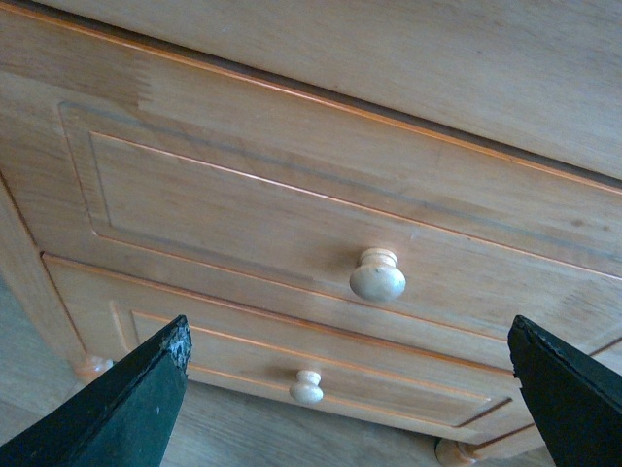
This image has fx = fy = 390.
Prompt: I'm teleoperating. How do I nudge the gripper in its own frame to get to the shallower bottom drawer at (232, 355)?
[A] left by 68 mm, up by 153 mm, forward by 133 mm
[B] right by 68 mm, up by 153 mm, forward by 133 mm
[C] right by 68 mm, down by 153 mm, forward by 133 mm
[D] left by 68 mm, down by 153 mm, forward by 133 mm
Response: [D]

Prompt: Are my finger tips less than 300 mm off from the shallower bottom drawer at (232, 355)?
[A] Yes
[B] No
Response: [A]

